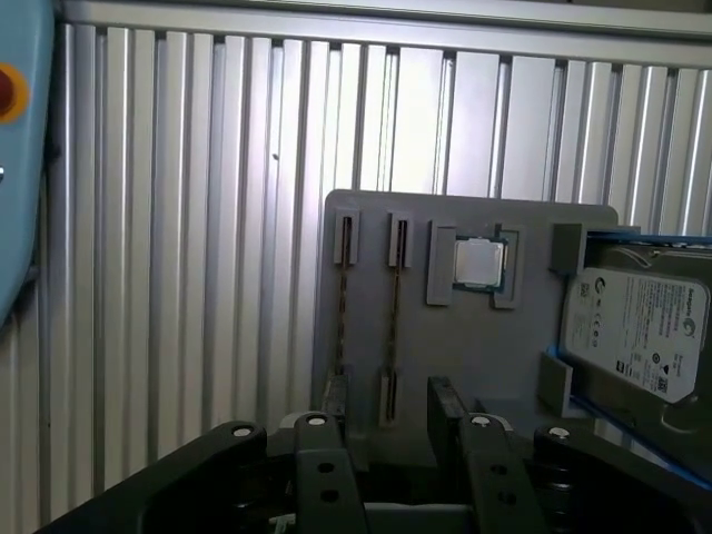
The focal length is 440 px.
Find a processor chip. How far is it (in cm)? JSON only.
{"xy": [482, 264], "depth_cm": 29.9}
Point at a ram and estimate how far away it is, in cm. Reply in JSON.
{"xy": [395, 317], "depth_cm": 30.6}
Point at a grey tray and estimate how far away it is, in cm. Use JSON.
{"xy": [480, 356], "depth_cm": 31.4}
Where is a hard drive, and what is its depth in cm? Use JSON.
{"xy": [633, 328], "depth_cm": 23.4}
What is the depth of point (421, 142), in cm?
30.6
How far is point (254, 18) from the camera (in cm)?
29.7
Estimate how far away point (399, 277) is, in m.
0.303
